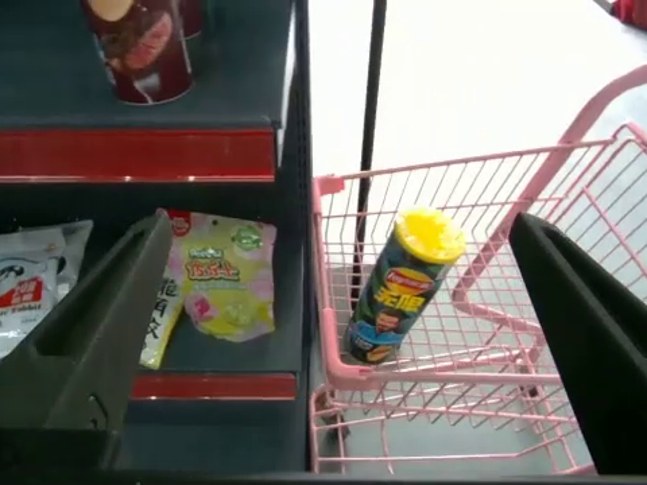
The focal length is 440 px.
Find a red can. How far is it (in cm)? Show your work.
Location: (136, 26)
Edge pixels: (101, 55), (183, 39)
Span in the image = √((183 - 101)² + (55 - 39)²) = 84 px
True span ≈ 6.2 cm
Distance from the camera = focal length × true span / span in the image = 440 × 6.2 / 84 = 32.5 cm
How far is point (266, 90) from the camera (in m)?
0.369
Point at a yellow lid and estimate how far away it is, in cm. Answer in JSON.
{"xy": [430, 236], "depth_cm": 41.1}
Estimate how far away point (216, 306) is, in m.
0.641
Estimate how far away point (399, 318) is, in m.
0.474
